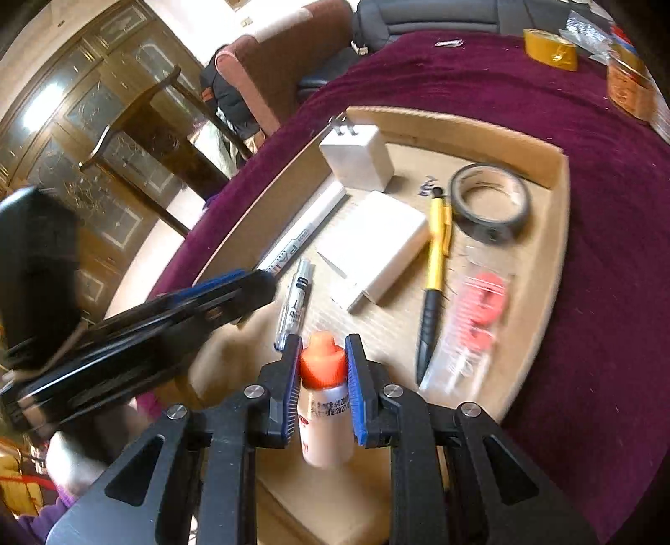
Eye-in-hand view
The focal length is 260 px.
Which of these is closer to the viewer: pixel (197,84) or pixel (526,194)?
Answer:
pixel (526,194)
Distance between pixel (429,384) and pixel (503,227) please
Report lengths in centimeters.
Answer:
roughly 9.6 cm
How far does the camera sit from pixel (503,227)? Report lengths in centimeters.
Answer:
roughly 11.9 cm
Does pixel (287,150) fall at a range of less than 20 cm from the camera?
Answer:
no
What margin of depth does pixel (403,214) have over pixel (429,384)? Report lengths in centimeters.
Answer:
roughly 2.7 cm
